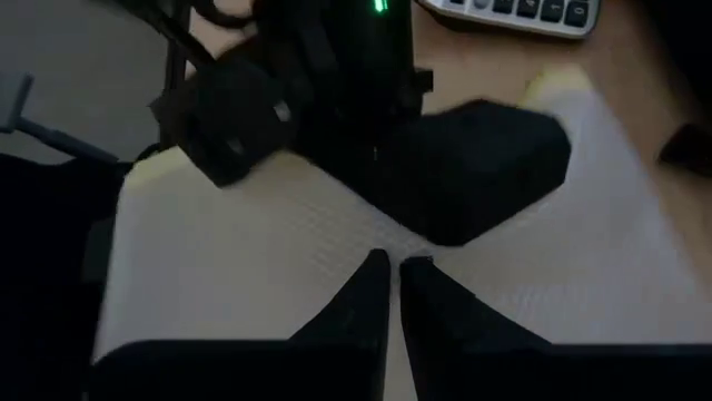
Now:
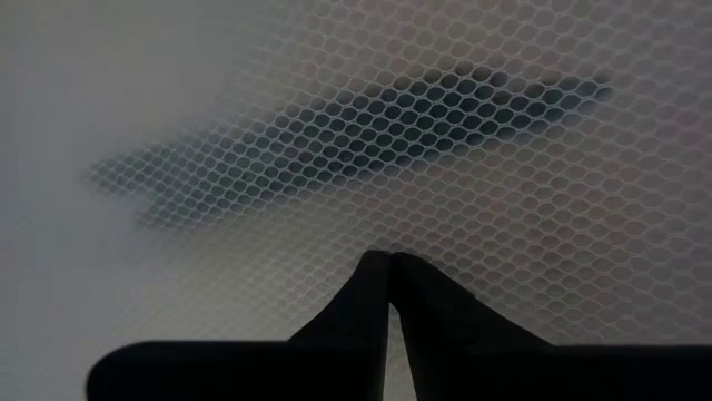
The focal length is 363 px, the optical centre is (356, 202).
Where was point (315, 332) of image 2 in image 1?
on the gripper
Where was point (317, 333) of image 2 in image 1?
on the gripper
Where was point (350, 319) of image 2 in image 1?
on the gripper
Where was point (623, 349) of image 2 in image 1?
on the gripper
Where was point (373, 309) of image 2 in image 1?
on the gripper
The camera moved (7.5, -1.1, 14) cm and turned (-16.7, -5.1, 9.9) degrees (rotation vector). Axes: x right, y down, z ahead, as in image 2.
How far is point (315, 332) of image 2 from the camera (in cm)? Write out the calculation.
Same point in image 1: it moves with the camera, so can't triangulate
Estimated depth ≈ 5.9 cm
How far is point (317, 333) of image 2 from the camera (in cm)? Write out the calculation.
Same point in image 1: it moves with the camera, so can't triangulate
Estimated depth ≈ 5.9 cm
